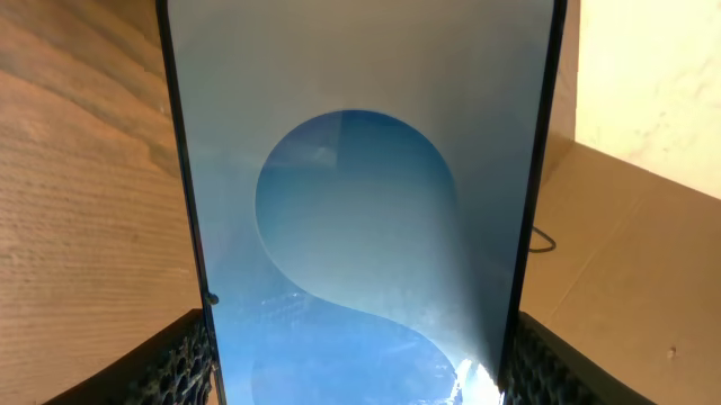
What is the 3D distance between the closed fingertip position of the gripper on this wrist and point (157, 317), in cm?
17.3

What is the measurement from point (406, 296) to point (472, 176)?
3.2cm

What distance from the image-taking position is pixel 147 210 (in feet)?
0.57

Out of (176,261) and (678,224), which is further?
(678,224)

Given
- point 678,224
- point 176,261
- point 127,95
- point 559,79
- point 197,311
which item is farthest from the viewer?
point 678,224

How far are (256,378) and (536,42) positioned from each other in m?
0.10

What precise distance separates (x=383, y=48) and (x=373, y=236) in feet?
0.13

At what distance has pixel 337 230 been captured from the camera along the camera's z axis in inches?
3.17

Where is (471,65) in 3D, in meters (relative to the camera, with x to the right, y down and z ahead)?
(0.020, -0.026, 0.069)

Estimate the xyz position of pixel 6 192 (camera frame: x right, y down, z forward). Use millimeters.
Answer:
(-130, -4, 132)

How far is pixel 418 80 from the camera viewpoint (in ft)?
0.23

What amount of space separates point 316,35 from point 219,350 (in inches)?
3.05

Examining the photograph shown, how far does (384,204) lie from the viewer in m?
0.08

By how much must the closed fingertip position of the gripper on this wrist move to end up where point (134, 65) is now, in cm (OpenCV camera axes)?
(-8.7, -8.7, 4.4)

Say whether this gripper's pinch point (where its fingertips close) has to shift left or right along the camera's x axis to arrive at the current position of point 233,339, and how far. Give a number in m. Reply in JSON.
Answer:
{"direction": "left", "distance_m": 0.031}

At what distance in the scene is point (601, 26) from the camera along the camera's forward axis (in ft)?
1.50

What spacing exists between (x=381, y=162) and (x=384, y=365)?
0.05 meters

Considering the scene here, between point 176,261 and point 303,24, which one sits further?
point 176,261

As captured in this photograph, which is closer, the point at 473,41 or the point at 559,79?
the point at 473,41

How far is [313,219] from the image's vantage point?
0.262ft

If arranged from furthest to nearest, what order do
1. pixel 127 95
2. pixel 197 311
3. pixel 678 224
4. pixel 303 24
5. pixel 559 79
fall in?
pixel 678 224
pixel 559 79
pixel 127 95
pixel 197 311
pixel 303 24

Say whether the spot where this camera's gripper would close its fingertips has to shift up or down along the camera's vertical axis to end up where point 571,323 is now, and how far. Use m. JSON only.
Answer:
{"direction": "down", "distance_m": 0.222}

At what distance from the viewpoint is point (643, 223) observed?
2.441 feet

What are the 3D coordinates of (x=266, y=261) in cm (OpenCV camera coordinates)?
(-2.2, 1.3, 8.3)

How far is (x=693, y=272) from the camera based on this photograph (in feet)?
2.26

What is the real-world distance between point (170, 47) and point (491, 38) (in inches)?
2.37

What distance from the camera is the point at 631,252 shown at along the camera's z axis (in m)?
0.74
